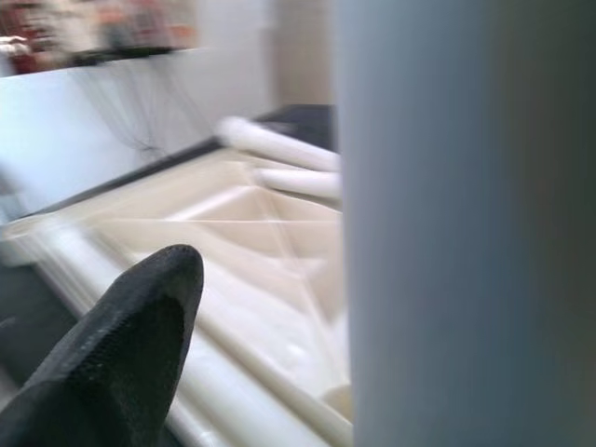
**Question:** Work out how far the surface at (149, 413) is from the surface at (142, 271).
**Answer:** About 2.7 cm.

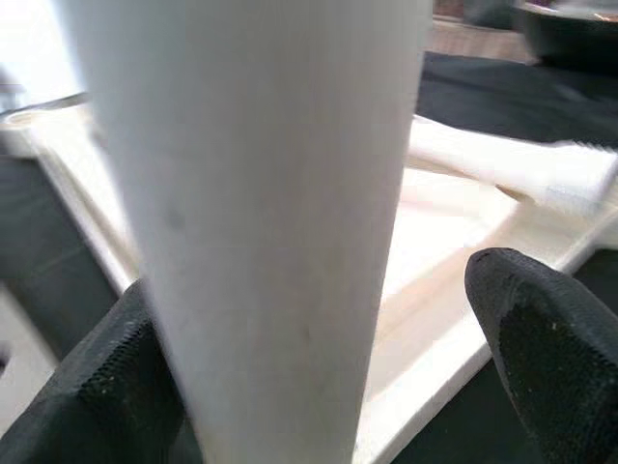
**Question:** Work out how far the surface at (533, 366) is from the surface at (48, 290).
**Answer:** About 27.9 cm.

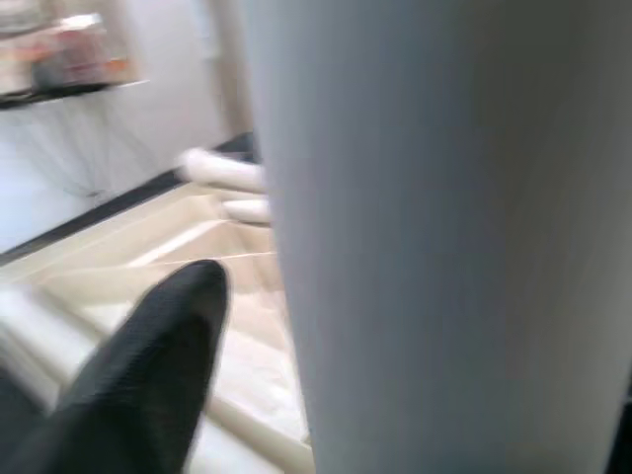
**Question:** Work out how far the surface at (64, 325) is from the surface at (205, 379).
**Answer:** About 23.6 cm.

